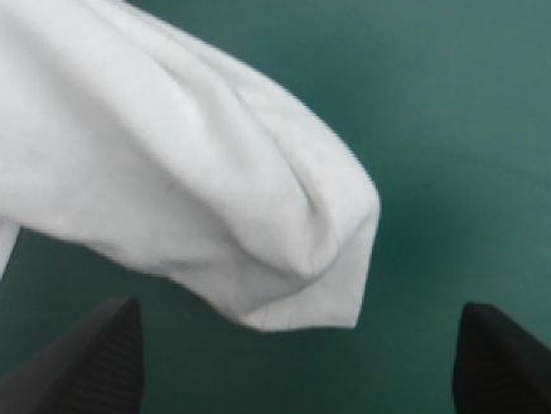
- Could you estimate how far the spot at x=201, y=391 is from the camera?
- 175 mm.
- Could you estimate how far the T-shirt at pixel x=270, y=225 is from the camera?
- 142 mm.
- How far from the camera would you say the spot at x=232, y=342 is?
- 172 mm.
